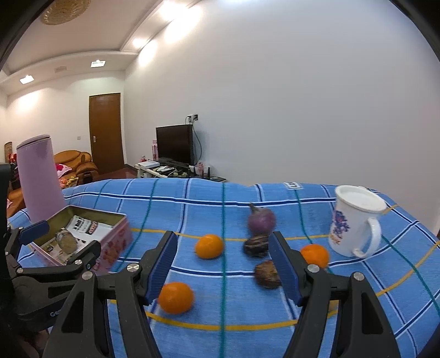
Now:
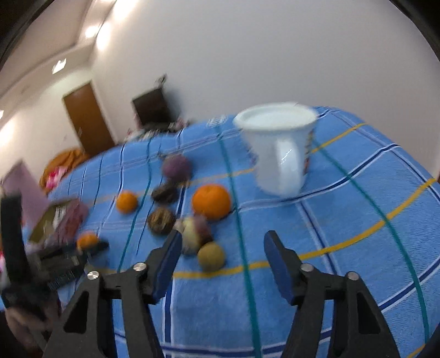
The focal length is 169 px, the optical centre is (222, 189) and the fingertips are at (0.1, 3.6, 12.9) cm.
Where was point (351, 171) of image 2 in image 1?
[392, 240]
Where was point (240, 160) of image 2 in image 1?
[312, 226]
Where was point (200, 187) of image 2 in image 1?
[308, 246]
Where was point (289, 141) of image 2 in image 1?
[376, 220]
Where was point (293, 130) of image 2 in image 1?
[378, 212]
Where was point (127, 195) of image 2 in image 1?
[212, 239]
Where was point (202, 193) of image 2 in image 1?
[312, 251]
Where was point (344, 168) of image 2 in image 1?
[387, 238]
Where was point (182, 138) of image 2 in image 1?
[263, 193]
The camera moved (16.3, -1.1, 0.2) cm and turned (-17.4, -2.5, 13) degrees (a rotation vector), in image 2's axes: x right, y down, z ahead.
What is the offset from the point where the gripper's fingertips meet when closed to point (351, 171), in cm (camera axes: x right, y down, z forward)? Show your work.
In image 1: (392, 240)
Lens distortion: too large to triangulate
Depth by eye ≈ 17.7 cm
Right of the camera ≈ 17.2 cm
Down from the camera ≈ -2.4 cm
From the fingertips = (right, down, depth) - fingertips = (17.2, -2.4, 17.7) - (0.1, 3.6, 12.9) = (17.1, -6.0, 4.8) cm
Between the fingers? no
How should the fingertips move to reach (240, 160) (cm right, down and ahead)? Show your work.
In image 1: (312, 226)
Lens distortion: too large to triangulate
Depth by eye ≈ 28.7 cm
Right of the camera ≈ 3.1 cm
Down from the camera ≈ -5.1 cm
From the fingertips = (right, down, depth) - fingertips = (3.1, -5.1, 28.7) - (0.1, 3.6, 12.9) = (3.0, -8.7, 15.8) cm
Between the fingers? no
